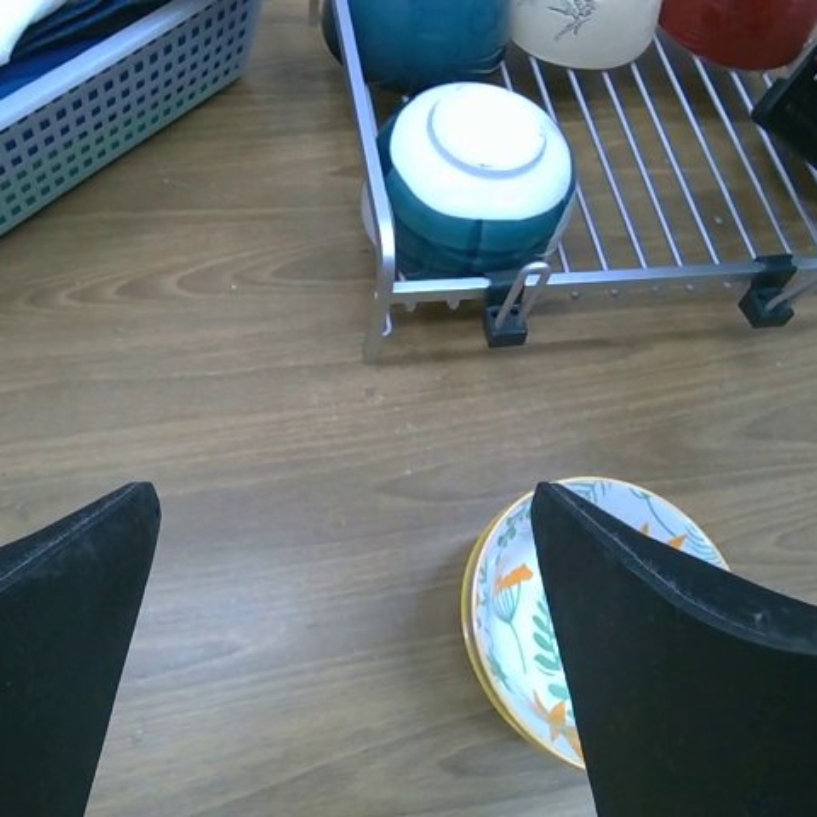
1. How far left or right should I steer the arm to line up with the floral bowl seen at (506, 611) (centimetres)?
right by 6.9
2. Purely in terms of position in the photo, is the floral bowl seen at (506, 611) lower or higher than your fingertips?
lower
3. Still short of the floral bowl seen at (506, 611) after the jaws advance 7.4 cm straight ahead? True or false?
false
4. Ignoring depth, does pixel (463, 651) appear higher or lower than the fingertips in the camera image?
lower
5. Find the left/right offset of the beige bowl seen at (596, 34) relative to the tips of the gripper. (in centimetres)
right by 15.1
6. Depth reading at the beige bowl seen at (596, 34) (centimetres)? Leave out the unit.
42.3
